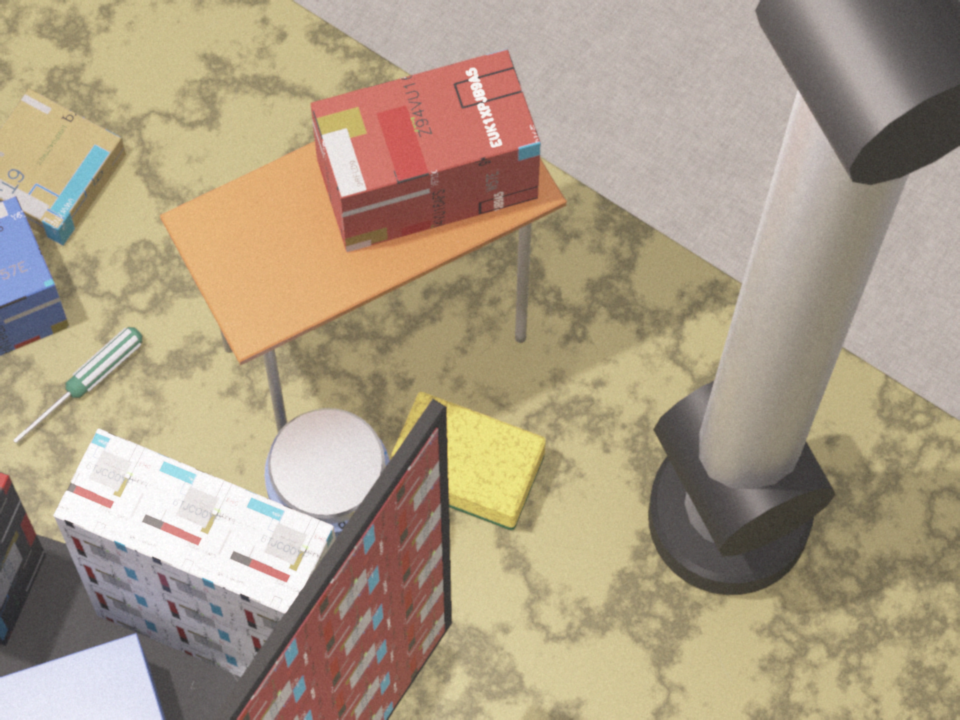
**Question:** So is the box at pixel (x=185, y=552) further from the camera than 8 feet, would you say? Answer in JSON.
**Answer:** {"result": false}

**Question:** Distance, pixel (x=0, y=607) to the sponge at pixel (x=485, y=462)? Give it in feet. Answer in JSON.
**Answer:** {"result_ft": 1.1}

**Question:** How far does the camera sit from the sponge at pixel (x=485, y=462)? Give it in feet. Answer in JSON.
**Answer:** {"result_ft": 6.0}

**Question:** What's the distance from my viewpoint to pixel (x=952, y=45)? Give it in feet. Answer in JSON.
**Answer:** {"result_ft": 4.0}

**Question:** Work out how far pixel (x=759, y=415) is from the camera's viewpoint. Give it in feet. Answer in JSON.
**Answer:** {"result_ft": 5.2}

**Question:** does pixel (x=229, y=327) exceed 10 feet in distance from the camera
Answer in JSON.
**Answer:** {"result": false}

